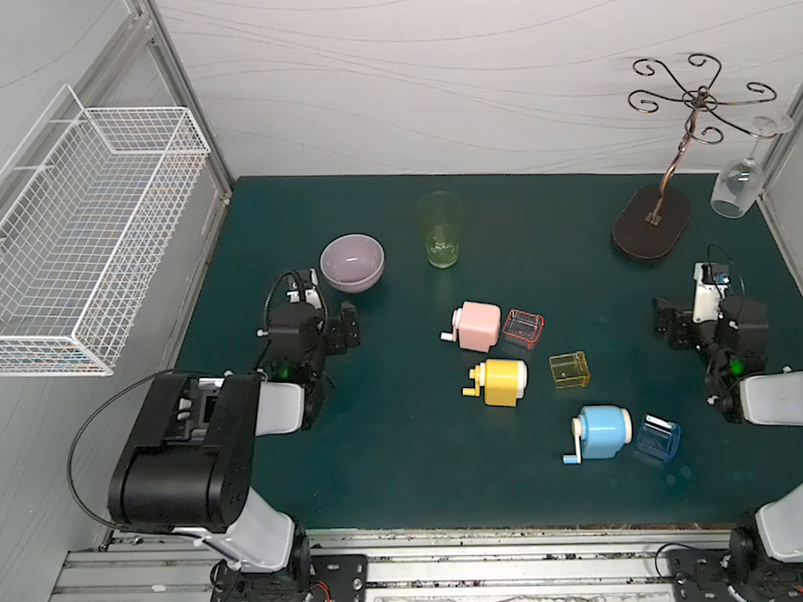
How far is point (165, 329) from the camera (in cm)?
103.7
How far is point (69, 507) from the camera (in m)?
0.775
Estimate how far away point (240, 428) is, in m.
0.483
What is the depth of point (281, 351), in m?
0.737
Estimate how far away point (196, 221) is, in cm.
119.3
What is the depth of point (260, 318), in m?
0.728
